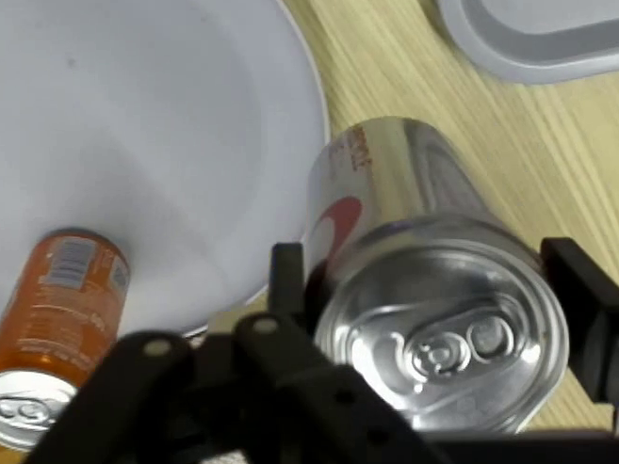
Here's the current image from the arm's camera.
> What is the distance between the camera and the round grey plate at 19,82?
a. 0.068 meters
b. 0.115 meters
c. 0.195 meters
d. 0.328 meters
d
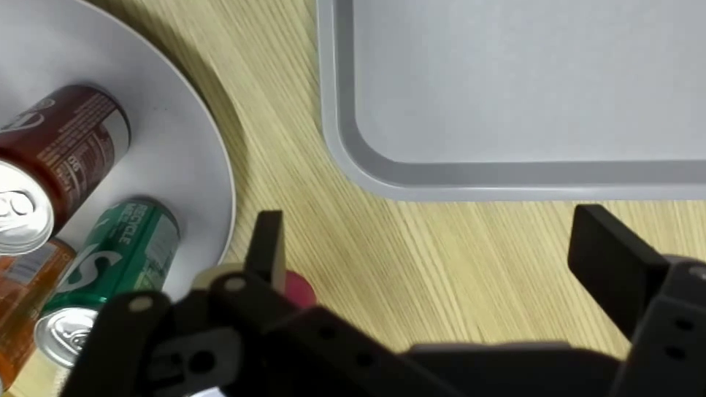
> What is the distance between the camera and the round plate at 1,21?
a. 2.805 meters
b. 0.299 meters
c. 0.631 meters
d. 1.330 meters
b
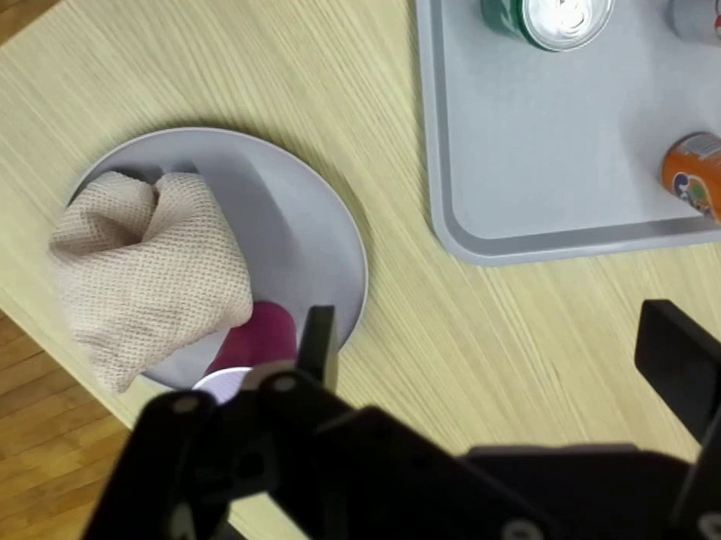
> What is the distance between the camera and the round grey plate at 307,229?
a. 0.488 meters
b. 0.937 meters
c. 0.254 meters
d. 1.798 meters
a
